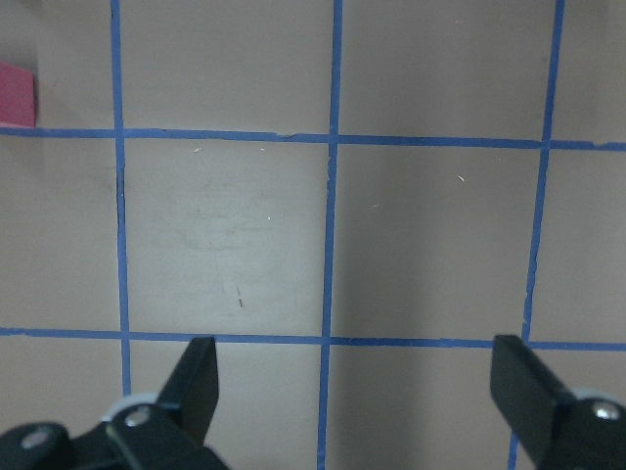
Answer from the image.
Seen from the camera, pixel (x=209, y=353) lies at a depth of one hundred thirty-five millimetres.
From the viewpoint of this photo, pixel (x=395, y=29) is four hundred ninety-six millimetres away.
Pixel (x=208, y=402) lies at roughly one hundred thirty-four millimetres from the camera.
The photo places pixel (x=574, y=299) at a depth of five hundred forty-six millimetres.
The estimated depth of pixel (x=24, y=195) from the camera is five hundred twenty-one millimetres.
